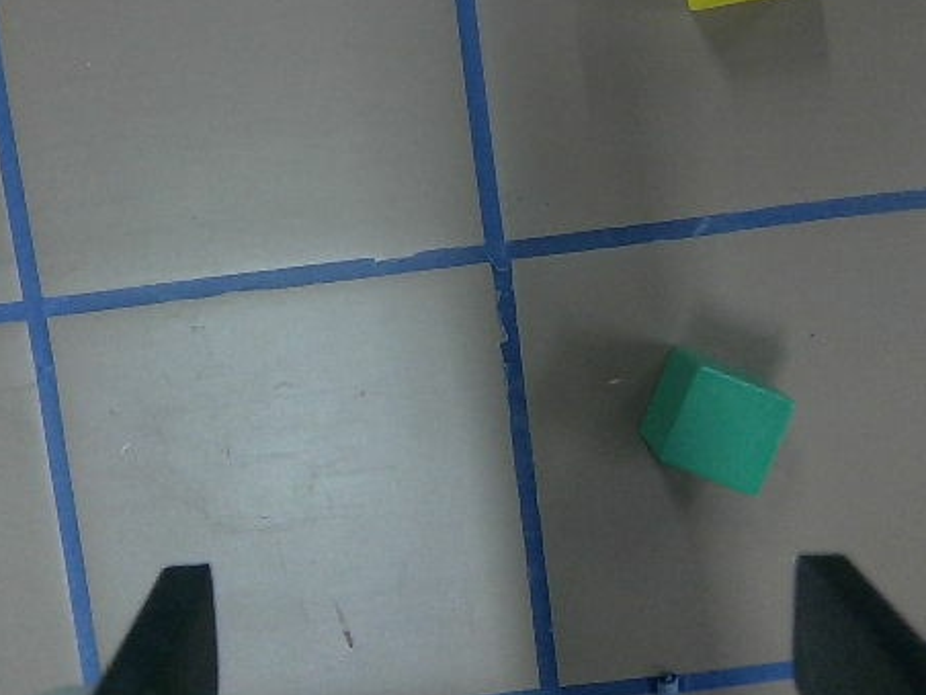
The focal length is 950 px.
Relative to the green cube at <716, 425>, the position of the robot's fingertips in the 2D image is lower.
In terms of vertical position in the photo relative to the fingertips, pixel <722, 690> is further down.
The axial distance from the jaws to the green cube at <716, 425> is 282 millimetres.
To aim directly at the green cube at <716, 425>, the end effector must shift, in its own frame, down.
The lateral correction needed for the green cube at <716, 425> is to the right.
